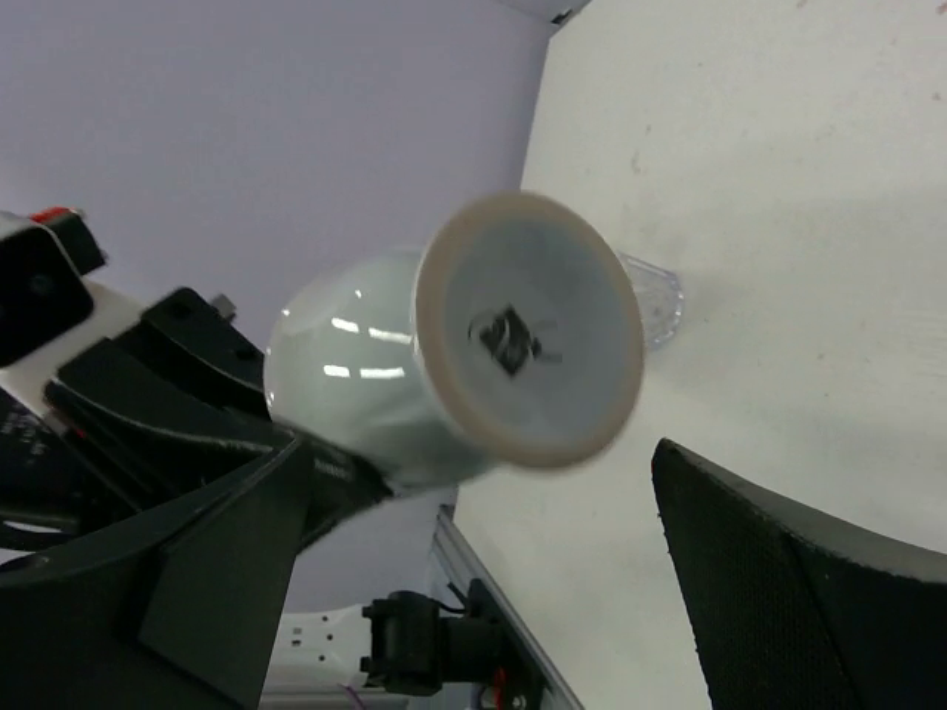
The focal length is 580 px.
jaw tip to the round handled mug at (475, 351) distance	3 cm
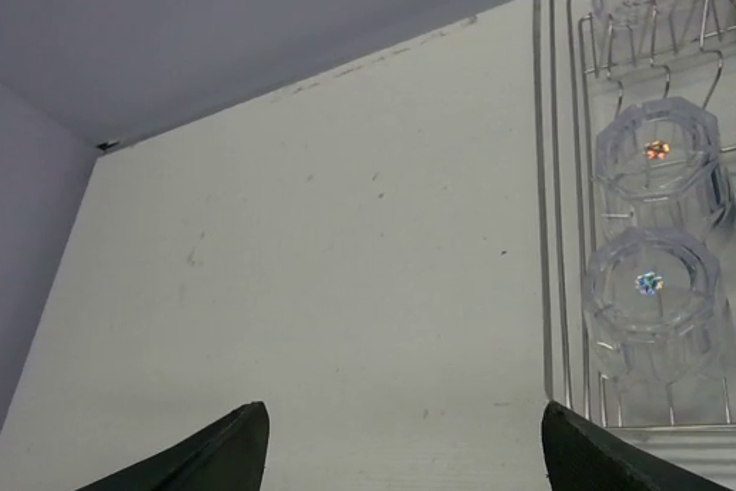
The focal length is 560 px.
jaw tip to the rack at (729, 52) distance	44 cm
